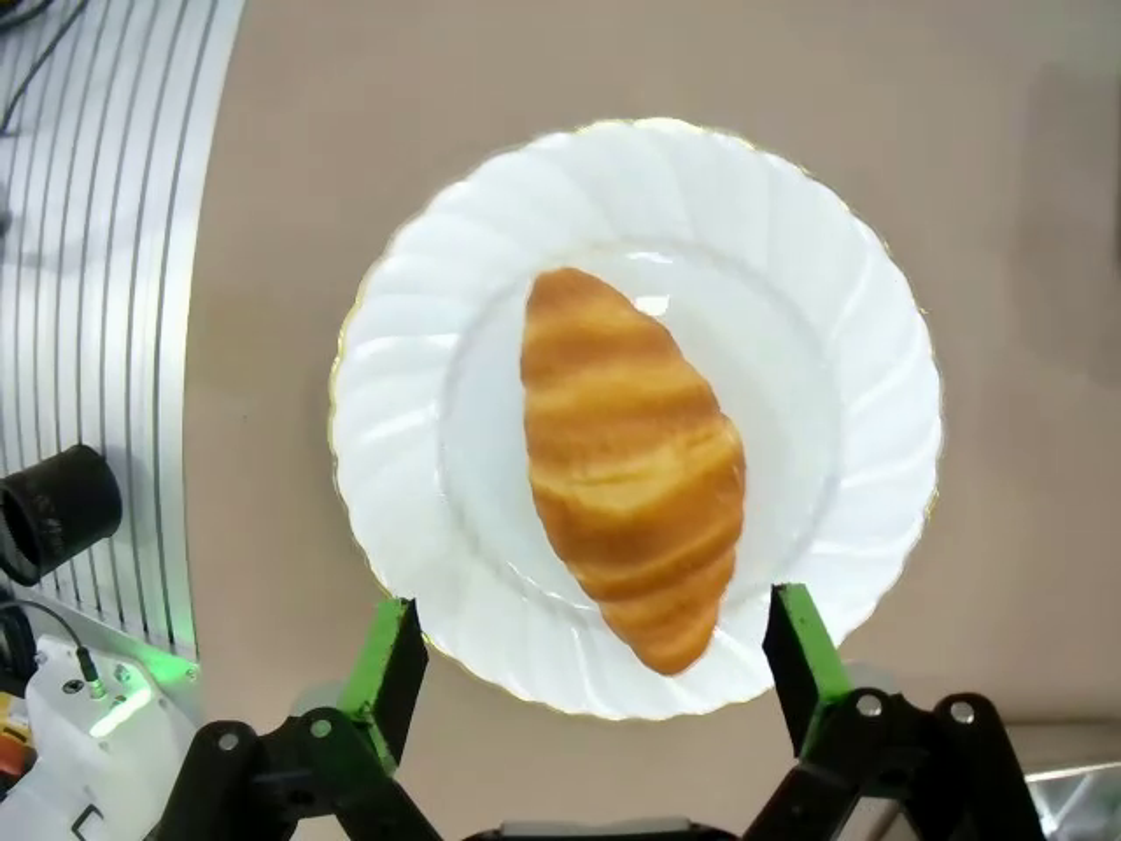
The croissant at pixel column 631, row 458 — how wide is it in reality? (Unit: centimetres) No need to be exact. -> 7 centimeters
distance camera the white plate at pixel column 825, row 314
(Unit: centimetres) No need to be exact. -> 20 centimeters
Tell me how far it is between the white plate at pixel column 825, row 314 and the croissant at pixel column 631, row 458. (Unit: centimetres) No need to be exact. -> 9 centimeters
